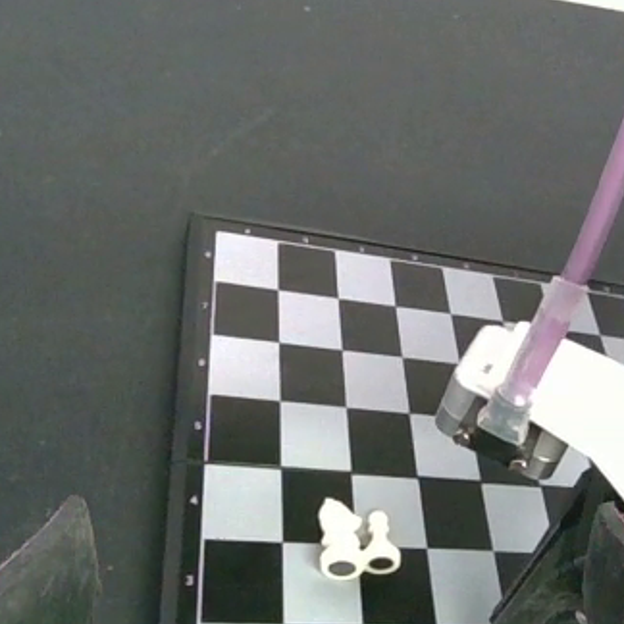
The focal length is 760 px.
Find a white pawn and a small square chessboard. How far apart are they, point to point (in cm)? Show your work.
White pawn: pixel (382, 555), depth ~ 29.9 cm
Small square chessboard: pixel (322, 345), depth ~ 36.8 cm
Offset in the image plane ~ 8.2 cm
Depth offset = 36.8 - 29.9 = 6.9 cm
Straight-line distance = sqrt(offset in the image plane**2 + depth offset**2) = sqrt(8.2**2 + 6.9**2) = 10.7 cm
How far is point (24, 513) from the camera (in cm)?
29.5
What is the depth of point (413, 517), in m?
0.328
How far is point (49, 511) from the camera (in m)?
0.298
